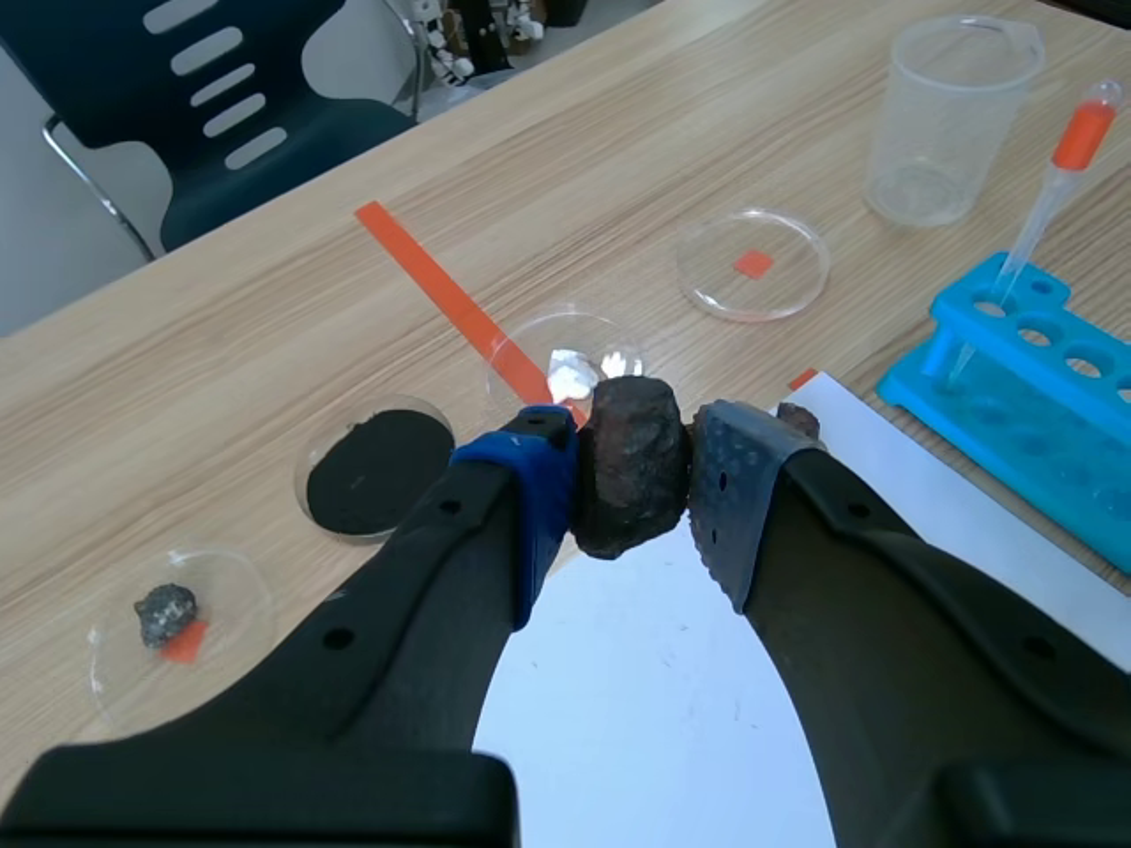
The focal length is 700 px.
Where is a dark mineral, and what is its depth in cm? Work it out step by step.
Position in the image: (633, 477)
Endpoints: (581, 464), (688, 474)
Apparent size = sqrt((688 - 581)**2 + (474 - 464)**2) = 107 px
Actual size ~ 2.0 cm
Depth = focal length * actual size / apparent size = 700 * 2.0 / 107 = 13.1 cm
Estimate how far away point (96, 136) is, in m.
0.88
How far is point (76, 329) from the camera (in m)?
0.47
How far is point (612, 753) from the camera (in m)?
0.28
